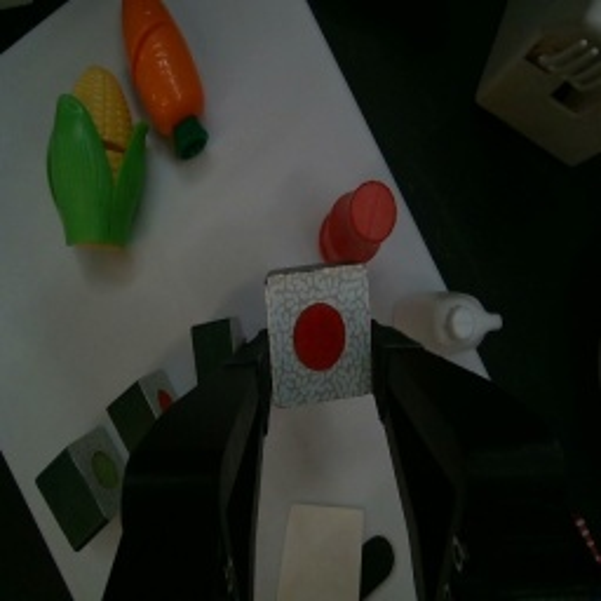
How far back from the lens is the surface at (186,123)? [cm]
Answer: 21.0 centimetres
I need to know which of the surface at (205,367) and the surface at (226,174) is farther from the camera.
Answer: the surface at (226,174)
From where this photo was taken, how far away is the surface at (76,437)? [cm]
Answer: 22.0 centimetres
From where this photo was taken, how far away is the surface at (372,153)? [cm]
Answer: 23.6 centimetres
